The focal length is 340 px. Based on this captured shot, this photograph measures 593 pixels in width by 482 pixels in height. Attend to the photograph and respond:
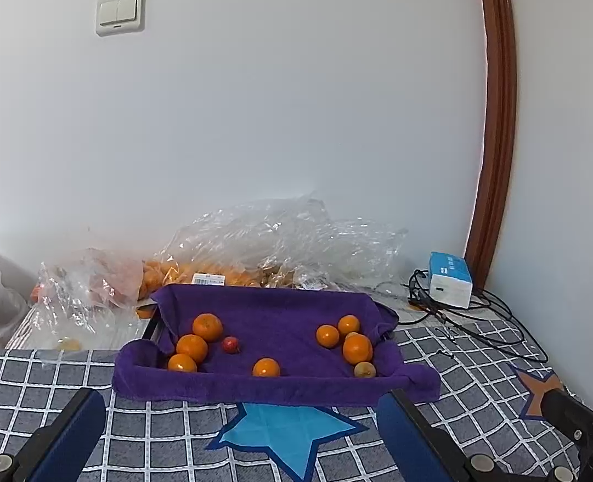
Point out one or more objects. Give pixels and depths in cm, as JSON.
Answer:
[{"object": "fruits", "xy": [207, 326], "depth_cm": 42.0}, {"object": "purple towel", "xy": [274, 387], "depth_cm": 33.6}]

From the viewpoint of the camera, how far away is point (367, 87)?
60.8 centimetres

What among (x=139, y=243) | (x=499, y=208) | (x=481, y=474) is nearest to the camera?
(x=481, y=474)

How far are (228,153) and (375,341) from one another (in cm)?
40.1

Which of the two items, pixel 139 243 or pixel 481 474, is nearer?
pixel 481 474

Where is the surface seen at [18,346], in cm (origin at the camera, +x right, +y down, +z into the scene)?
(-39.1, 13.7, 34.1)

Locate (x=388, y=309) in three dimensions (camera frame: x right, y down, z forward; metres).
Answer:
(0.152, 0.108, 0.533)

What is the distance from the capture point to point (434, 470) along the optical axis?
2.61 inches

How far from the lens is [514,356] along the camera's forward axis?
0.471m

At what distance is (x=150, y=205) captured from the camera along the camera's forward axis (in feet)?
1.914

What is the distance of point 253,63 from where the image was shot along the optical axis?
54.6cm

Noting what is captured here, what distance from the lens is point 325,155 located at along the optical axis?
63.4 cm

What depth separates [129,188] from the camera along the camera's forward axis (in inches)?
22.17

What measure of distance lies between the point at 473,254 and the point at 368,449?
0.616 metres

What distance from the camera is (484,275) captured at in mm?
752

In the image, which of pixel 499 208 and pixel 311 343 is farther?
pixel 499 208

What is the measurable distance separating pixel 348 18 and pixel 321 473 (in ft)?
2.348

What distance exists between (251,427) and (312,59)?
0.597 metres
